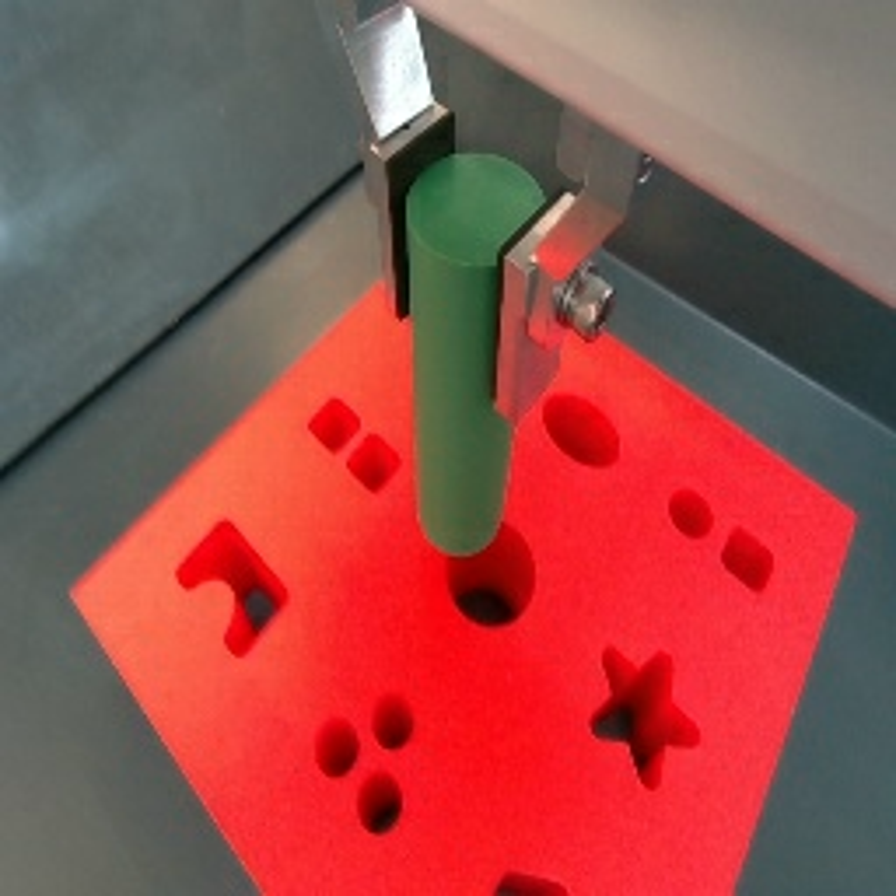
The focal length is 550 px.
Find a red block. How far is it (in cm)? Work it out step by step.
Pixel: (603, 698)
Endpoints: (110, 554), (798, 683)
Apparent size = sqrt((798 - 110)**2 + (683 - 554)**2) = 700 px
True size ~ 26.4 cm
Distance = focal length * true size / apparent size = 550 * 26.4 / 700 = 20.7 cm
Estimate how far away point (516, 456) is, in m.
0.239
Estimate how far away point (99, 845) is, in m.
0.216
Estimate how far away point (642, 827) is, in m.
0.175
